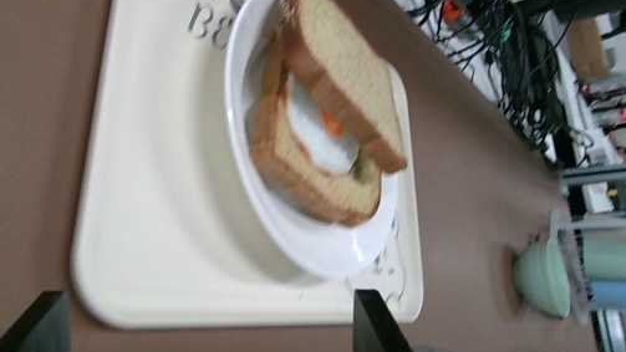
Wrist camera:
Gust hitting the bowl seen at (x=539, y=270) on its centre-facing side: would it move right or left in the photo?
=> right
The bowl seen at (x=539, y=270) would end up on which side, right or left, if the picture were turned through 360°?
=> right
